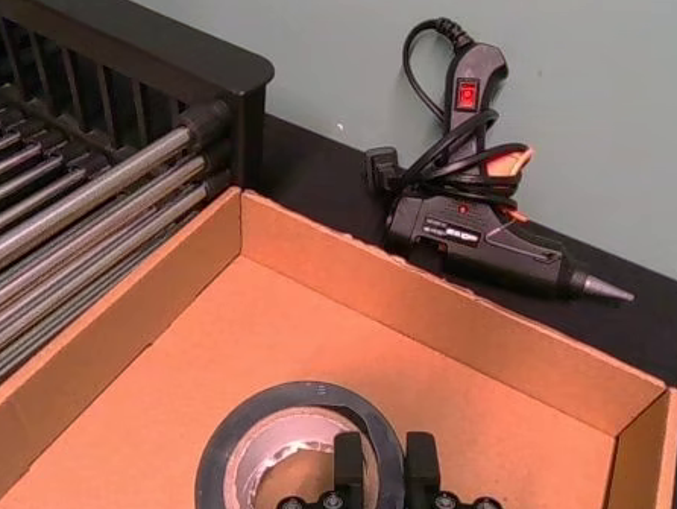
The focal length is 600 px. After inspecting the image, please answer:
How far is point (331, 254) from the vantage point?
0.867 ft

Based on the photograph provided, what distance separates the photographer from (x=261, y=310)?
0.892 ft

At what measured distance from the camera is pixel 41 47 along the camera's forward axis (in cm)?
30.3

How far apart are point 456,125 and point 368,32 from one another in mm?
81

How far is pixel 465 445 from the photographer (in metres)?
0.233

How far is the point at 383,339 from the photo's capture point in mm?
267

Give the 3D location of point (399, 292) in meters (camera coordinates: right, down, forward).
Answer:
(0.027, 0.016, 0.256)

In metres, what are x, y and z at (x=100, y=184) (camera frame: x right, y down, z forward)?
(-0.080, -0.023, 0.205)

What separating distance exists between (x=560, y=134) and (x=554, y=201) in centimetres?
4.0

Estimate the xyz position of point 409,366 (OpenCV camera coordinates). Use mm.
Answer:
(31, 49, 258)

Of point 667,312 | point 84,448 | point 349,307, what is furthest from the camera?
point 667,312

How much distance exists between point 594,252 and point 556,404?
11.2 centimetres

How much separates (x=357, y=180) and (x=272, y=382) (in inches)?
5.84

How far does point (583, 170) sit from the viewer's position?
1.002 ft

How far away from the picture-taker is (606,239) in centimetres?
32.2

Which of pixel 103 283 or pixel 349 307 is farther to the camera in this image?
pixel 349 307

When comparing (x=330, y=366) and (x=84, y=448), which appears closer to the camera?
(x=84, y=448)

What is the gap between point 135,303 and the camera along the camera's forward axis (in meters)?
0.230

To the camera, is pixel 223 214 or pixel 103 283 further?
pixel 223 214

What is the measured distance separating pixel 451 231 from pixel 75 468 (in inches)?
7.39

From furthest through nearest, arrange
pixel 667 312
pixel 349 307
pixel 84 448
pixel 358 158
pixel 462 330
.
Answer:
pixel 358 158 > pixel 667 312 > pixel 349 307 > pixel 462 330 > pixel 84 448

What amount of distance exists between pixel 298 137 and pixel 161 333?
0.170 m

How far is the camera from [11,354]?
201 millimetres
